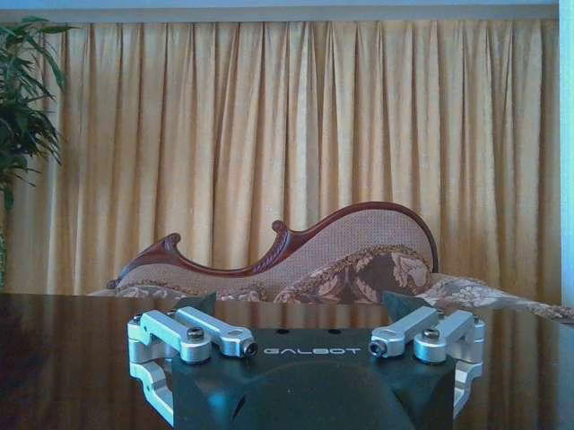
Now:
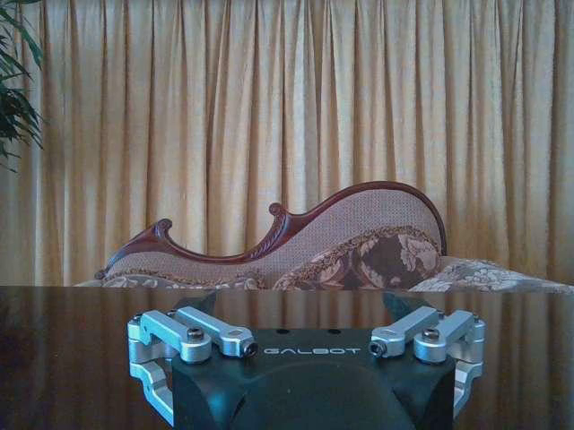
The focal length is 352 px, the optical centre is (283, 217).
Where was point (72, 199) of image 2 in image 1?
[85, 211]
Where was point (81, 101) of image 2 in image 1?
[96, 120]
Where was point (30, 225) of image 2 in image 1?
[44, 235]
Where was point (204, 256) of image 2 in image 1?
[209, 269]
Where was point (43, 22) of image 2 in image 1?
[64, 47]
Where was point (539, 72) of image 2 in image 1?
[527, 100]
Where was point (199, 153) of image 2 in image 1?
[206, 171]
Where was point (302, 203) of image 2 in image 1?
[303, 221]
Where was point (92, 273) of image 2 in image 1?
[103, 283]
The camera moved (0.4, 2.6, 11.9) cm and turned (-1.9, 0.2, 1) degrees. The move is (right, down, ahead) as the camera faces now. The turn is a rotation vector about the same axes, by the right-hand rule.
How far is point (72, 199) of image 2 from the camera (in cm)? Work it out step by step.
Match in image 1: (85, 211)
Lens distortion: small
Corrected for the turn = (85, 211) rotated by (1.9, -0.2, -1) degrees = (83, 203)
Shift in x = 83 - 72 = 11 px
Pixels from centre = 83 - 283 = -200 px
Depth = (focal length * move right - pixels from centre * move ahead) / shift = (352 * 0.4 - (-200) * 11.9) / 11 = (140.8 - (-2380)) / 11 = 2520.8 / 11 = 229.2 cm
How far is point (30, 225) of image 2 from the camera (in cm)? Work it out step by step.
Match in image 1: (44, 235)
Lens distortion: small
Corrected for the turn = (44, 235) rotated by (1.9, -0.2, -1) degrees = (43, 228)
Shift in x = 43 - 30 = 13 px
Pixels from centre = 43 - 283 = -240 px
Depth = (focal length * move right - pixels from centre * move ahead) / shift = (352 * 0.4 - (-240) * 11.9) / 13 = (140.8 - (-2856)) / 13 = 2996.8 / 13 = 230.5 cm
